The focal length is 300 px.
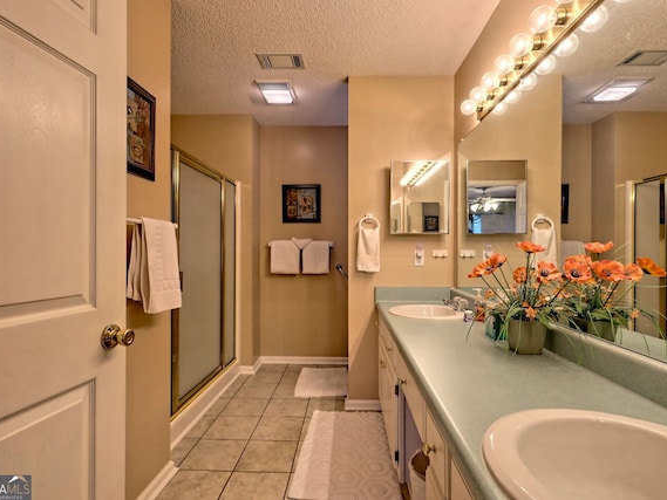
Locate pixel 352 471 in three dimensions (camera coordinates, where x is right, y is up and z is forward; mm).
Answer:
(100, -1187, 1592)

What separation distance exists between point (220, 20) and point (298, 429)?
2.59 m

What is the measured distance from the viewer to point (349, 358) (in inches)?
88.1

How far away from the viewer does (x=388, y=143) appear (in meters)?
2.23

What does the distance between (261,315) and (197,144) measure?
6.06ft

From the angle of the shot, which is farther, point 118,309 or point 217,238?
point 217,238

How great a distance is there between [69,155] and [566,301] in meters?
1.57

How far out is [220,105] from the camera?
8.93 ft

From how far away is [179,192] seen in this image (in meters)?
1.93

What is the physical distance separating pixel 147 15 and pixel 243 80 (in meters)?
0.98

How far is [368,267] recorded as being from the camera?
2.17 metres

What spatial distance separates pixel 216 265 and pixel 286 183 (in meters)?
1.19

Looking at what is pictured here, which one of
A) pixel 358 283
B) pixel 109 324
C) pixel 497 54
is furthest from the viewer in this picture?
pixel 358 283

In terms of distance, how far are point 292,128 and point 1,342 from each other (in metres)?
2.99

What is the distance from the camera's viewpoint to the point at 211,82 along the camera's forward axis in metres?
2.35

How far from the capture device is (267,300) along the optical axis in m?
3.16

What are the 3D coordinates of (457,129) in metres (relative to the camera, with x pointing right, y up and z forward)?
(0.90, 0.87, 2.16)

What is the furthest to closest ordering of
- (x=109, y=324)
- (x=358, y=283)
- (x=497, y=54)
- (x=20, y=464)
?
(x=358, y=283) > (x=497, y=54) > (x=109, y=324) > (x=20, y=464)

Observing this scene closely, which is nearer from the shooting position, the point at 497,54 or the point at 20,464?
the point at 20,464

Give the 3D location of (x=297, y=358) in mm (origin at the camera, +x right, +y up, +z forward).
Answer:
(-385, -1153, 3138)

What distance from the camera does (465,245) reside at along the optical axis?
2.06 meters

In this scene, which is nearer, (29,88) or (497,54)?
(29,88)

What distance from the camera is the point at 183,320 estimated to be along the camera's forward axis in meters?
2.04
